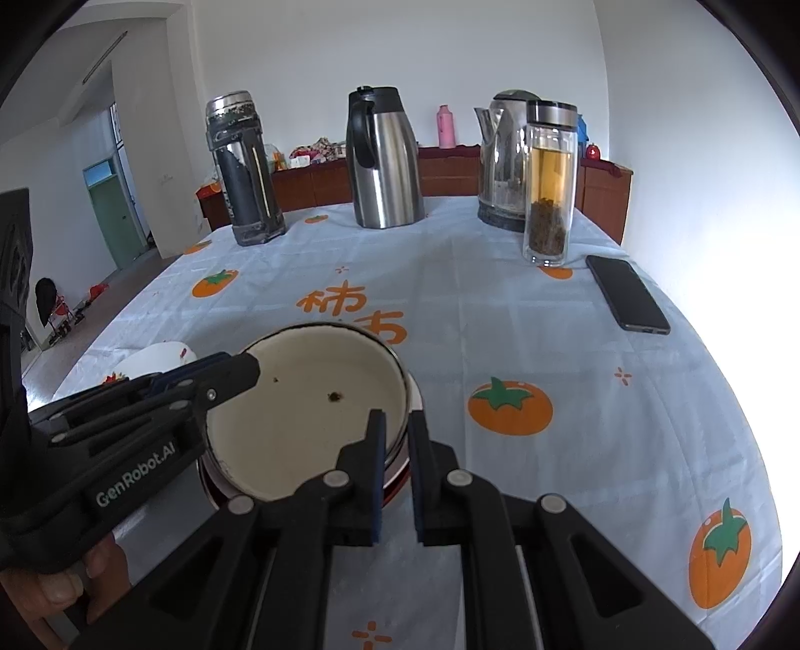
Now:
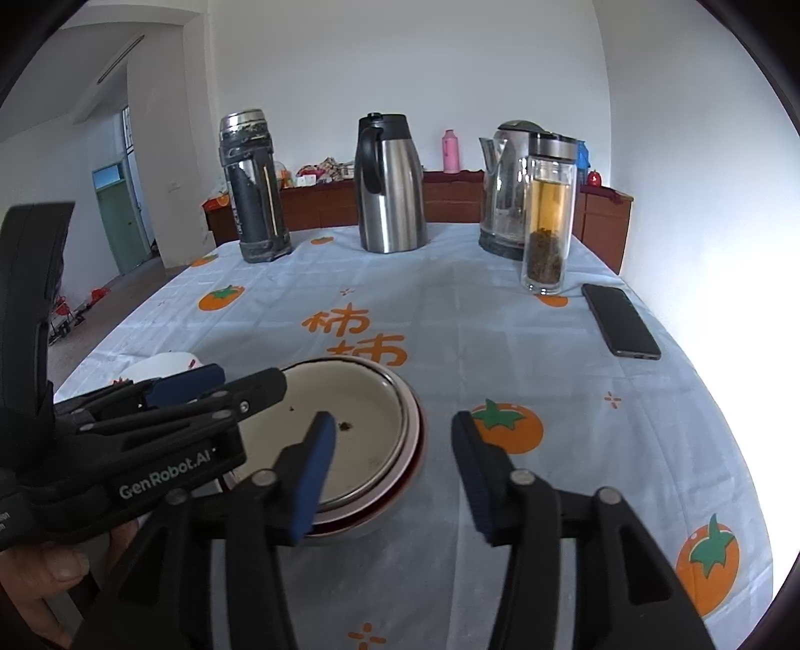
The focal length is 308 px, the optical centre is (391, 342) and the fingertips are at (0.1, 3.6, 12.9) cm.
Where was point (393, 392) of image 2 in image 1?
[393, 360]
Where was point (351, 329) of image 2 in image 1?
[347, 307]
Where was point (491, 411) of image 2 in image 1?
[497, 389]
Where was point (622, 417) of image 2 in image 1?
[632, 395]
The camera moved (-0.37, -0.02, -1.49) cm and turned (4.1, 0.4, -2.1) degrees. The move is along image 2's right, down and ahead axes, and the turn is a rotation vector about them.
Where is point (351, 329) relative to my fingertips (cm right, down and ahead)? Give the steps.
In image 1: (347, 307)
Lens distortion: small
Without the rotation = (347, 307) rotated by (-4.1, -0.4, 2.1) degrees = (346, 328)
Parallax in x = 346 - 351 = -5 px, too small to triangulate
Estimated depth ≈ 34.7 cm
Right of the camera = (x - centre x) * depth / focal length = (351 - 391) * 34.7 / 308 = -4.5 cm
Down from the camera = (y - centre y) * depth / focal length = (329 - 342) * 34.7 / 308 = -1.5 cm
From the fingertips = (right, down, depth) - fingertips = (-4.5, -1.5, 34.7) - (0.1, 3.6, 12.9) = (-4.6, -5.1, 21.8) cm
Is that point where the fingertips would close? no
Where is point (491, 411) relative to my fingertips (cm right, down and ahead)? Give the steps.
In image 1: (497, 389)
Lens distortion: small
Without the rotation = (497, 389) rotated by (-4.1, -0.4, 2.1) degrees = (494, 416)
Parallax in y = 416 - 411 = 5 px, too small to triangulate
Estimated depth ≈ 23.5 cm
Right of the camera ≈ 8.1 cm
Down from the camera ≈ 5.6 cm
From the fingertips = (right, down, depth) - fingertips = (8.1, 5.6, 23.5) - (0.1, 3.6, 12.9) = (8.0, 2.0, 10.6) cm
Is that point where the fingertips would close? no
